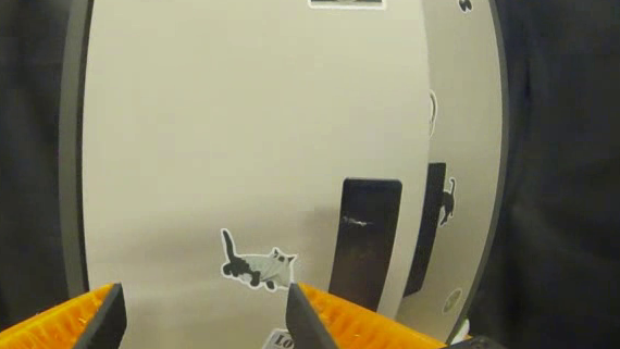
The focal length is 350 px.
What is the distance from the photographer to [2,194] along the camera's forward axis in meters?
0.46

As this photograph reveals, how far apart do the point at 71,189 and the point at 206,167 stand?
12.4cm

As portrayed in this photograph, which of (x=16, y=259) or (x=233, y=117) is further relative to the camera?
(x=16, y=259)

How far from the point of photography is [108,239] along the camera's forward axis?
9.13 inches

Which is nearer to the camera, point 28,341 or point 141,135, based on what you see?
point 28,341

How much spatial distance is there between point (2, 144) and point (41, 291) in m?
0.36

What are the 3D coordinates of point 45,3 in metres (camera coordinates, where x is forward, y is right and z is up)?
(0.410, -0.451, 0.346)

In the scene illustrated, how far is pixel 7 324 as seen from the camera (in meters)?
0.49

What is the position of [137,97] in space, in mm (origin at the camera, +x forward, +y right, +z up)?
(215, -119, 61)

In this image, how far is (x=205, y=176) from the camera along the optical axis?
216mm

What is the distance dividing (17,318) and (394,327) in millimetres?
808

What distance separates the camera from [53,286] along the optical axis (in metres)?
0.54

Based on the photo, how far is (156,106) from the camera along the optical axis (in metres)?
0.21

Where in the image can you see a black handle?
[366,244]

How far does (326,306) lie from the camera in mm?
137

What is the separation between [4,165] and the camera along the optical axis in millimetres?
449

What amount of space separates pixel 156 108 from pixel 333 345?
19.7 centimetres

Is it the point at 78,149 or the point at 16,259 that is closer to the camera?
the point at 78,149
